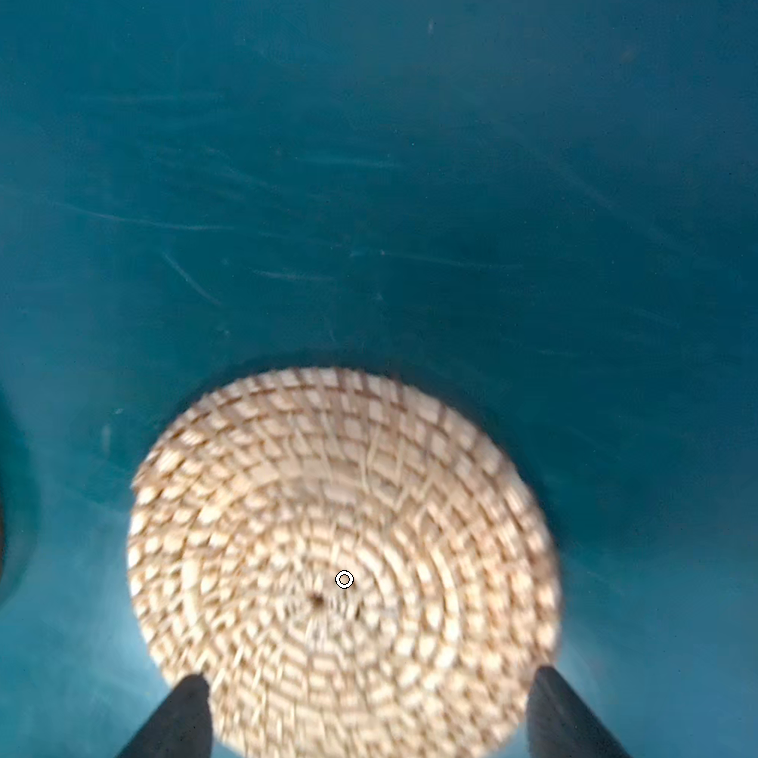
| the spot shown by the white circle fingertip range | 30 mm. |
